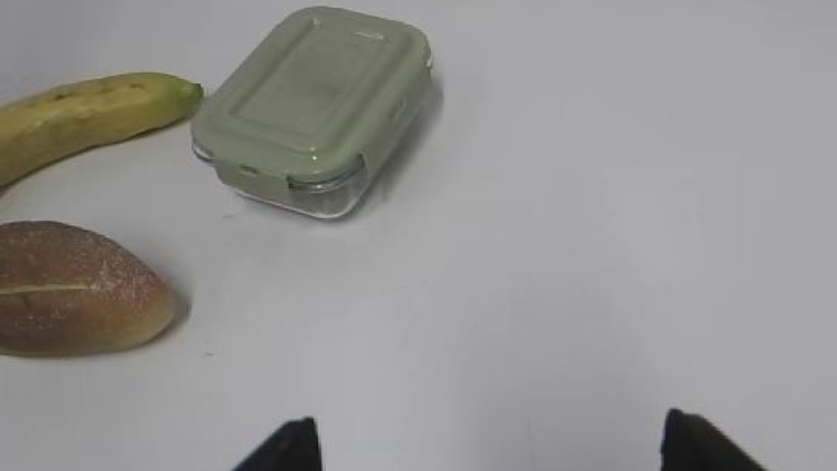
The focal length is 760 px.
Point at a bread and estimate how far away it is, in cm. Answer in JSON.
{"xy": [77, 295], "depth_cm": 36.1}
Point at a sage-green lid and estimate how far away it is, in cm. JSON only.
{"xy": [314, 102], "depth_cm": 42.7}
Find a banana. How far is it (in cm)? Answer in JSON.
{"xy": [64, 121], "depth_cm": 46.8}
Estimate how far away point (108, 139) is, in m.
0.490
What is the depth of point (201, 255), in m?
0.440
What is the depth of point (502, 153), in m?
0.480
